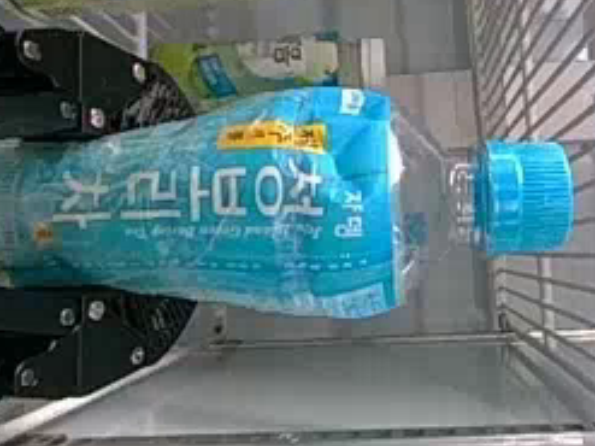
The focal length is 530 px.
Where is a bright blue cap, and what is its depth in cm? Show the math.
Position in the image: (521, 182)
Edges: (523, 143), (523, 251)
Size in pixels = 251 - 143 = 108 px
True size ≈ 2.9 cm
Depth = focal length · true size / size in pixels = 530 · 2.9 / 108 = 14.2 cm
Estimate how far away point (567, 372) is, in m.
0.317
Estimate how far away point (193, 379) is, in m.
0.380
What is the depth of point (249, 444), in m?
0.235
